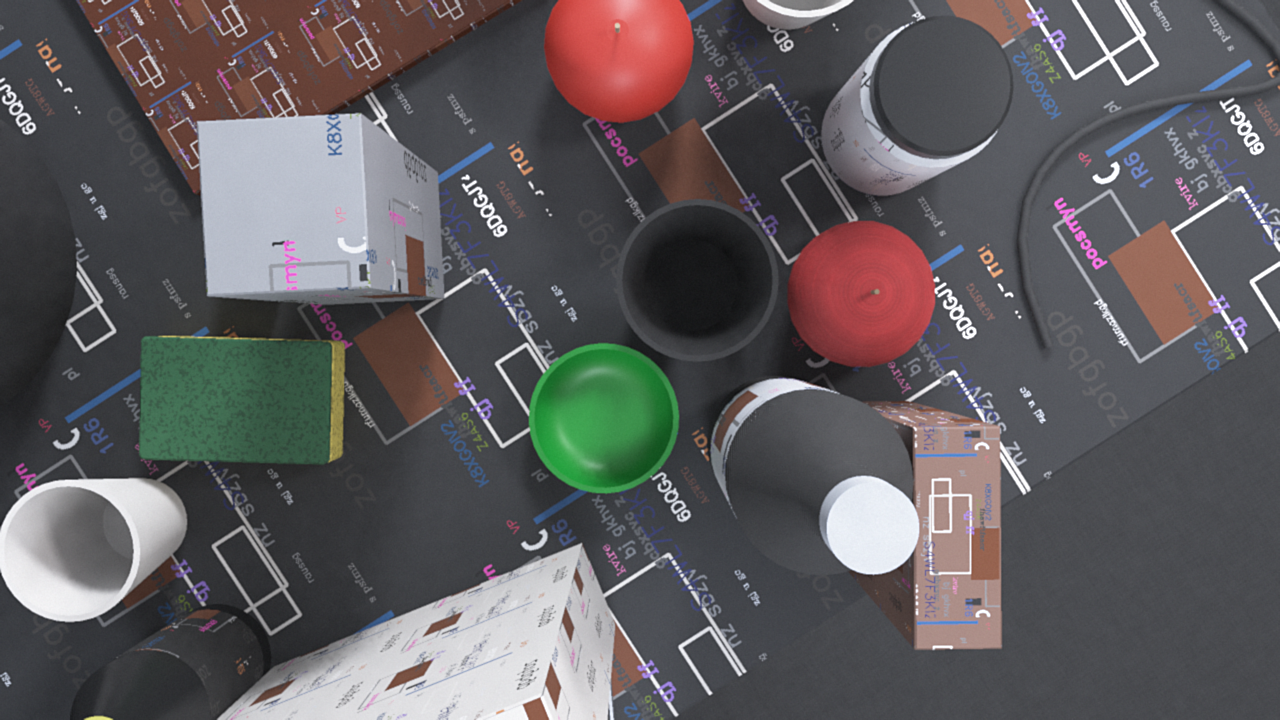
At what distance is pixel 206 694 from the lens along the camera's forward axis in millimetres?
611

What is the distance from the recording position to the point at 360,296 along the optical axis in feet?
1.989

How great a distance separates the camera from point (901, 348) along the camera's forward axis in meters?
0.656

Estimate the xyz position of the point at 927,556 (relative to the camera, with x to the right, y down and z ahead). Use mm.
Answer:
(121, 82, 530)

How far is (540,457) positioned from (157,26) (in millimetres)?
317

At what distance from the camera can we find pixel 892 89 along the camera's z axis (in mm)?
557

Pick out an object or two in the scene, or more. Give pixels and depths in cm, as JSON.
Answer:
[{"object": "bottle", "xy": [814, 477], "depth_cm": 46.3}, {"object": "box", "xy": [951, 533], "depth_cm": 53.0}]

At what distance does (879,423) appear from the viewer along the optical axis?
51.6 centimetres

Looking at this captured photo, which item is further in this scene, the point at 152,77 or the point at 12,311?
the point at 152,77

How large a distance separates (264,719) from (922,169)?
1.283ft

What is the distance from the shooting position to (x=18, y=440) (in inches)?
28.00

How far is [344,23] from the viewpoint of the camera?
69.4 centimetres

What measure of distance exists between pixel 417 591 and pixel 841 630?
88.5cm

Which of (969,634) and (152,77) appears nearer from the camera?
(969,634)

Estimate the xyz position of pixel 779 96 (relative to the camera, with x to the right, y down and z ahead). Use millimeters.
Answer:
(78, -147, 706)

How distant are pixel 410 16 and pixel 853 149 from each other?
10.06 inches

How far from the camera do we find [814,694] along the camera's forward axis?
149.9 centimetres

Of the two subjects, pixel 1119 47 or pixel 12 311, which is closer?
pixel 12 311
